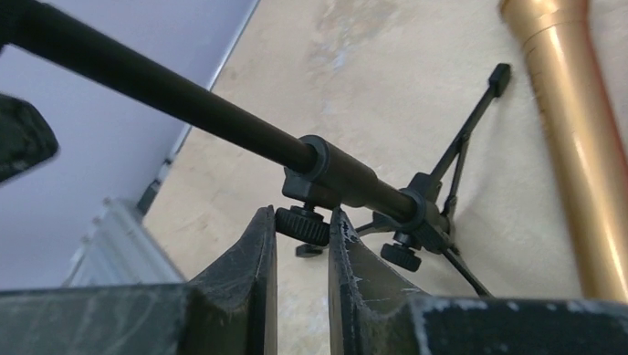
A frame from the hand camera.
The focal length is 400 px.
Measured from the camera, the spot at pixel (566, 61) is twenty-one centimetres away.
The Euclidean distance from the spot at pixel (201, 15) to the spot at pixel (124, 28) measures nine centimetres.
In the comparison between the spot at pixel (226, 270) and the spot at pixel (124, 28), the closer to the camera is the spot at pixel (226, 270).
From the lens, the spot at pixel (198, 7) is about forty-seven centimetres away.
